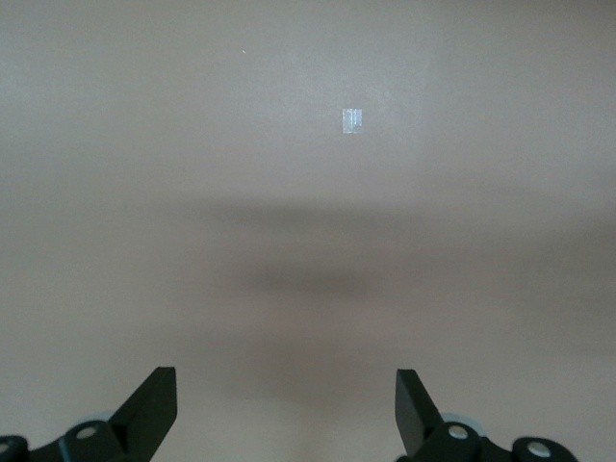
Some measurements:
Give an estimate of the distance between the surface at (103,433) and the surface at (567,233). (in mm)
roughly 576 millimeters
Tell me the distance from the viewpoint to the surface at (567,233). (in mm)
It's about 505 millimeters away.
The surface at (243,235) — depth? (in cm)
Somewhere near 52.7 centimeters.
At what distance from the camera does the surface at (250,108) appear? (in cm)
The depth is 48.5 centimeters.
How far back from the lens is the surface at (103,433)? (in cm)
It's about 10.4 centimeters away.
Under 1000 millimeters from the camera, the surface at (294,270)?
yes
